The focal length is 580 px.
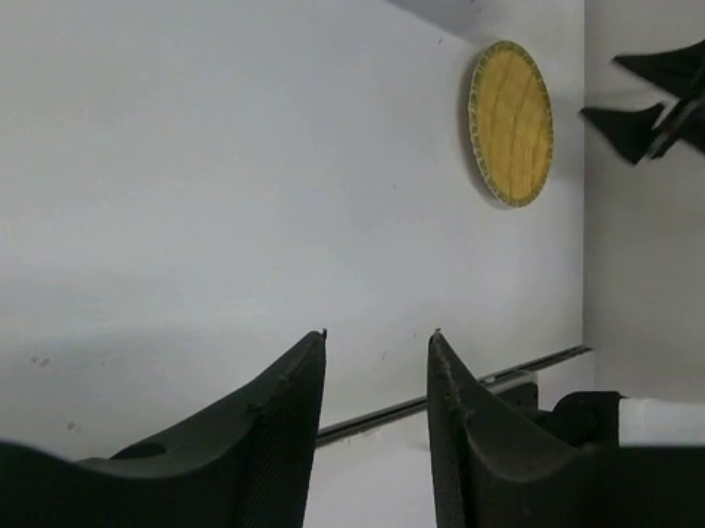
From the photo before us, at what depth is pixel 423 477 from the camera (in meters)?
0.537

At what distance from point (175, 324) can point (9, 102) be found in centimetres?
14.7

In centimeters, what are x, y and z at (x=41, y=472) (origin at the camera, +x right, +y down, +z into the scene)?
(-2.0, 1.4, 3.9)

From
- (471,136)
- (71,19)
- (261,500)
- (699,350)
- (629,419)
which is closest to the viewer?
(261,500)

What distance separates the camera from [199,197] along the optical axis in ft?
1.226

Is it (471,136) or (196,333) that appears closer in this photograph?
(196,333)

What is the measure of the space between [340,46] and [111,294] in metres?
0.260

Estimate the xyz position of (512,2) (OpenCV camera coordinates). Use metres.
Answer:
(0.185, -0.301, 0.655)

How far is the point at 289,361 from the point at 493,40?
59.1 cm

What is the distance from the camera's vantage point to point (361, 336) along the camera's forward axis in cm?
48.0

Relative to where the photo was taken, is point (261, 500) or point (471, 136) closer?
point (261, 500)

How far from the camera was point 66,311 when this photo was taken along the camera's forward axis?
317mm

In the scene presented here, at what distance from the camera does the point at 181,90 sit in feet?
1.194

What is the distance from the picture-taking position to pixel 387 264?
0.504 meters

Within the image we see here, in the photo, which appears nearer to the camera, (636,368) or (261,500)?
(261,500)

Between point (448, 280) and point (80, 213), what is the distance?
348 mm

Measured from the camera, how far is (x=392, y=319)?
0.508m

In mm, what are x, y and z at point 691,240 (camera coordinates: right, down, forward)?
(446, -31, 727)

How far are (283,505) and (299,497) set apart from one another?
1.9 centimetres

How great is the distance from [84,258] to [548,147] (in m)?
0.543

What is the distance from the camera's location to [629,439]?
0.486 meters

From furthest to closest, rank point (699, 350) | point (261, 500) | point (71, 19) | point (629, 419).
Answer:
point (699, 350)
point (629, 419)
point (71, 19)
point (261, 500)

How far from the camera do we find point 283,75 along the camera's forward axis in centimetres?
41.9
